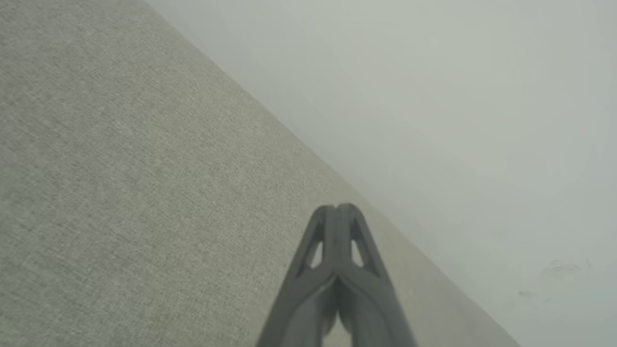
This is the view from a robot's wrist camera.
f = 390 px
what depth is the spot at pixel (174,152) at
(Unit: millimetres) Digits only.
271
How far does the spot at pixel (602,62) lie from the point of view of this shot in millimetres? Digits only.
546
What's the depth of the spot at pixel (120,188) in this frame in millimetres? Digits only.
223
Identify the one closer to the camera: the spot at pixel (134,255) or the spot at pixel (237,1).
spot at pixel (134,255)
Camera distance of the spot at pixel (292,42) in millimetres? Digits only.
593
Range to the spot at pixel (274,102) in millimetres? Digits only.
646
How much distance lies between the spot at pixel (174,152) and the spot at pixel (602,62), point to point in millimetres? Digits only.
623
